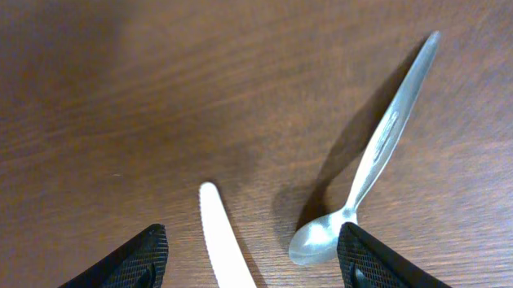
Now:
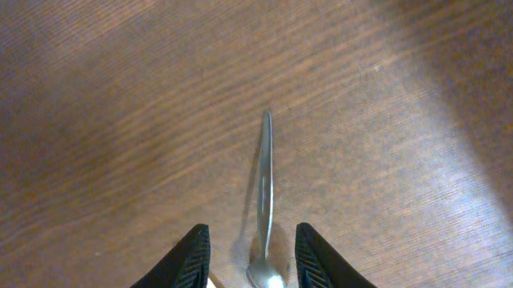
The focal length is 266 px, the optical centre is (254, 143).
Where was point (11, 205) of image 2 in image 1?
[46, 106]
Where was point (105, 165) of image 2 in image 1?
[148, 78]
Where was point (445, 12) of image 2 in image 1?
out of view
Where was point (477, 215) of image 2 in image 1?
out of view
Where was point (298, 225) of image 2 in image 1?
on the gripper
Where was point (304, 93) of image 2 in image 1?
[406, 24]
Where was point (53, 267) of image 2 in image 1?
[71, 180]
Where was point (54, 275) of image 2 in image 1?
[70, 189]
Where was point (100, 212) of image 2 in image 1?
[131, 130]
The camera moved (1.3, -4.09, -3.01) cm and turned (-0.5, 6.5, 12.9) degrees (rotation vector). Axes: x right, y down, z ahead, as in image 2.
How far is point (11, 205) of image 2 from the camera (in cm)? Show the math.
Same point in image 1: (46, 106)
Lens distortion: small
Without the rotation = (46, 106) rotated by (0.5, -6.5, -12.9) degrees = (-11, 156)
Parallax in y = 156 - 205 = -49 px
Pixels from centre = 156 - 143 = 13 px
Depth = (focal length * move down - pixels from centre * move ahead) / parallax = (266 * (-4.09) - 13 * (-3.01)) / (-49) = (-1087.94 - (-39.13)) / (-49) = -1048.81 / (-49) = 21.4 cm
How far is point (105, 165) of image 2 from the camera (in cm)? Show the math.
Same point in image 1: (148, 78)
Lens distortion: small
Without the rotation = (148, 78) rotated by (0.5, -6.5, -12.9) degrees = (98, 102)
Parallax in y = 102 - 165 = -63 px
Pixels from centre = 102 - 143 = -41 px
Depth = (focal length * move down - pixels from centre * move ahead) / parallax = (266 * (-4.09) - (-41) * (-3.01)) / (-63) = (-1087.94 - 123.41) / (-63) = -1211.35 / (-63) = 19.2 cm
